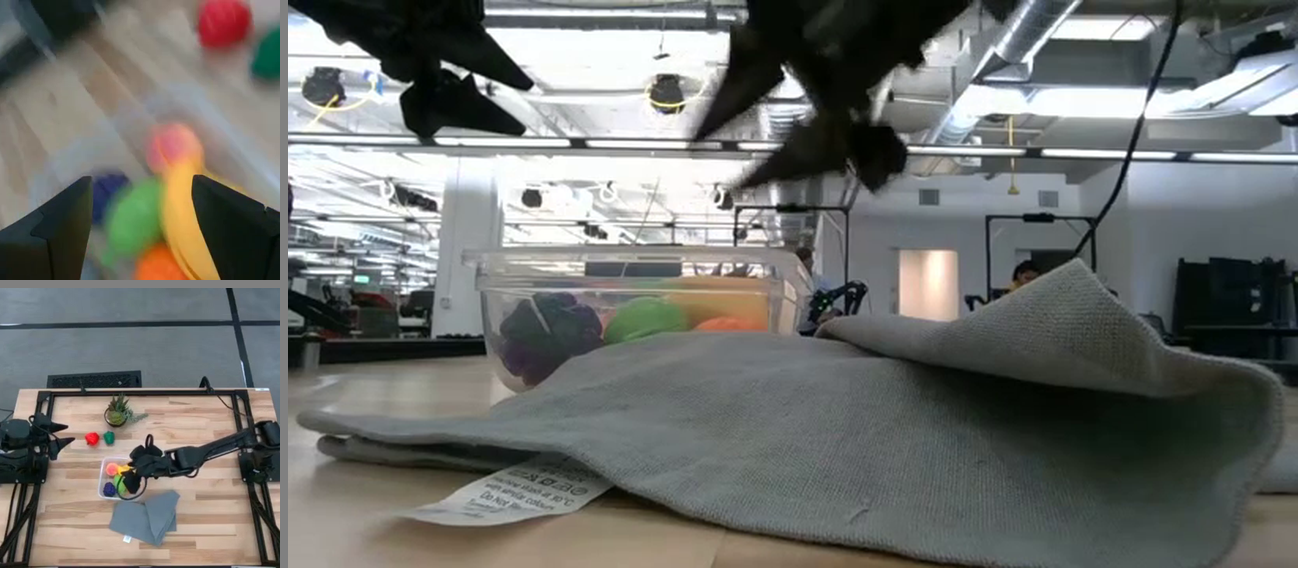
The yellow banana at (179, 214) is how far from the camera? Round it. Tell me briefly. Roughly 17 cm from the viewpoint.
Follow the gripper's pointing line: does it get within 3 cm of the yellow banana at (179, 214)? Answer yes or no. no
